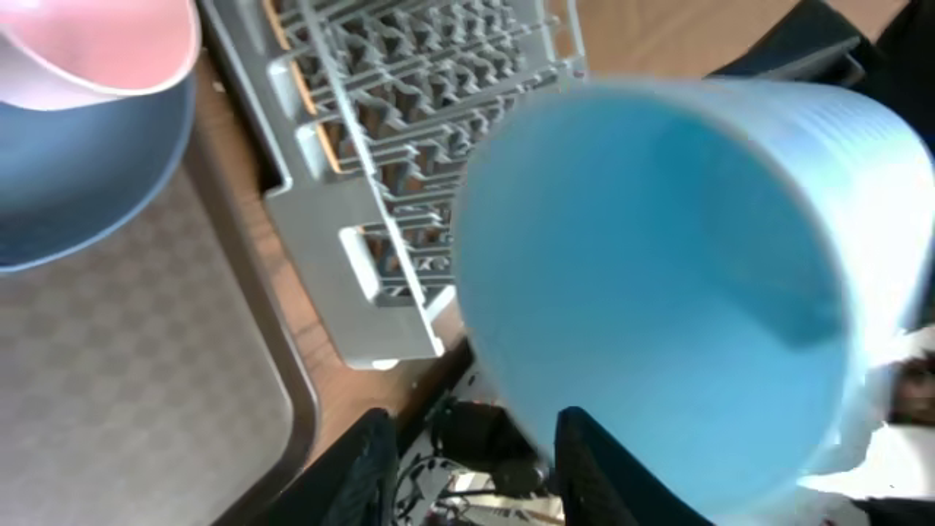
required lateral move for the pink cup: left
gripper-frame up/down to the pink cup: up 6.5 cm
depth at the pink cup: 22.8 cm
